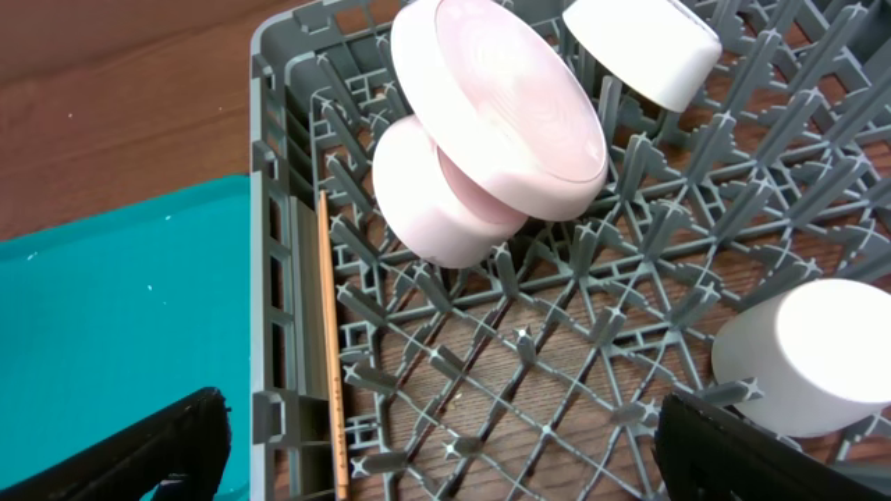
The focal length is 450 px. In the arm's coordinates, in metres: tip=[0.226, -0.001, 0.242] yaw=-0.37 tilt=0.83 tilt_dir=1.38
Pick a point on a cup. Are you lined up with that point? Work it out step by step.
Cup: at (806, 354)
Spot straight below the gripper: (509, 428)
Error right in the image ≈ 0.144 m
Error up in the image ≈ 0.030 m
Image right, in the arm's axes = (cos(yaw), sin(yaw)) = (cos(-0.37), sin(-0.37)) = (0.932, -0.362)
Image up, in the arm's axes = (-sin(yaw), cos(yaw)) = (0.362, 0.932)
Move = error right × image right + error up × image up = 0.144 × (0.932, -0.362) + 0.030 × (0.362, 0.932) = (0.145, -0.024) m
Goal = tip + move = (0.226, -0.001) + (0.145, -0.024) = (0.371, -0.025) m
Distance to move = √(0.145² + (-0.024)²) = 0.147 m
Lined up (within 0.02 m)? 0.147 ≥ 0.02, so no
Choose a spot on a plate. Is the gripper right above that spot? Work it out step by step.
Plate: at (503, 96)
Spot straight below the gripper: (509, 428)
Error right in the image ≈ 0.013 m
Error up in the image ≈ 0.184 m
Image right, in the arm's axes = (cos(yaw), sin(yaw)) = (cos(-0.37), sin(-0.37)) = (0.932, -0.362)
Image up, in the arm's axes = (-sin(yaw), cos(yaw)) = (0.362, 0.932)
Move = error right × image right + error up × image up = 0.013 × (0.932, -0.362) + 0.184 × (0.362, 0.932) = (0.079, 0.167) m
Goal = tip + move = (0.226, -0.001) + (0.079, 0.167) = (0.305, 0.166) m
Distance to move = √(0.079² + 0.167²) = 0.185 m
Lined up (within 0.02 m)? 0.185 ≥ 0.02, so no
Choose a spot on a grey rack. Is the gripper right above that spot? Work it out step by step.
Grey rack: at (279, 251)
Spot straight below the gripper: (509, 428)
Error right in the image ≈ -0.157 m
Error up in the image ≈ 0.120 m
Image right, in the arm's axes = (cos(yaw), sin(yaw)) = (cos(-0.37), sin(-0.37)) = (0.932, -0.362)
Image up, in the arm's axes = (-sin(yaw), cos(yaw)) = (0.362, 0.932)
Move = error right × image right + error up × image up = -0.157 × (0.932, -0.362) + 0.120 × (0.362, 0.932) = (-0.103, 0.169) m
Goal = tip + move = (0.226, -0.001) + (-0.103, 0.169) = (0.123, 0.168) m
Distance to move = √((-0.103)² + 0.169²) = 0.198 m
Lined up (within 0.02 m)? 0.198 ≥ 0.02, so no
